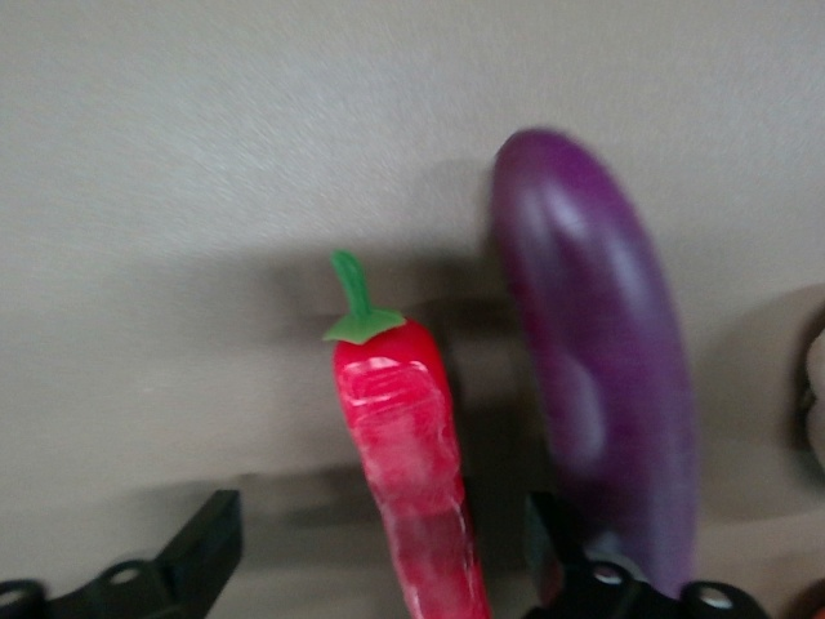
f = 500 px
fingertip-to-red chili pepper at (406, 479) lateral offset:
Right 0.8 centimeters
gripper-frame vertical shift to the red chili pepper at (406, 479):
Up 1.8 centimeters
